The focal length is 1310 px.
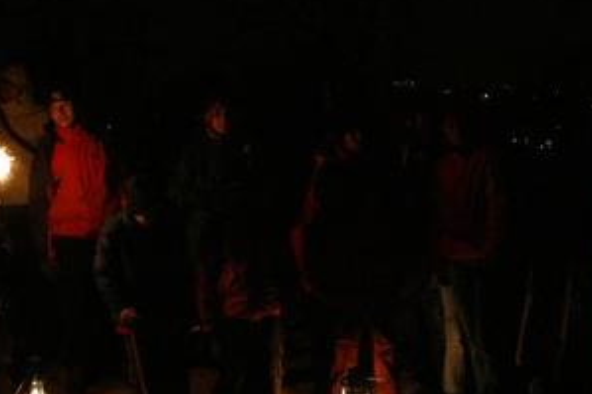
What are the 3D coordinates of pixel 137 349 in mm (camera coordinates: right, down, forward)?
(-1132, 1087, 9419)

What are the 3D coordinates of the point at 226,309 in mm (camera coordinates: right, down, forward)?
(-495, 803, 9395)

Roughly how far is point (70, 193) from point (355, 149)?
251cm

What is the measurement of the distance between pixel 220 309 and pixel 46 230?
2.10m

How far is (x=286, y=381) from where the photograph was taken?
1120 cm

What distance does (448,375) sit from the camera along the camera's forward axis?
10125mm

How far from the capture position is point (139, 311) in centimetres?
943

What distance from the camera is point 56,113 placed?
10.6 metres

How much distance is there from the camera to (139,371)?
9404 millimetres

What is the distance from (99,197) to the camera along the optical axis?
419 inches

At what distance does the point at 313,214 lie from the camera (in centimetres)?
963

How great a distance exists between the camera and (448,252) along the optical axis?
9608 millimetres

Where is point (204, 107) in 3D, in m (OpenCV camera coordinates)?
(-0.76, -0.74, 10.87)

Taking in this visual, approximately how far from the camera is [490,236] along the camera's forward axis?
9.41 m
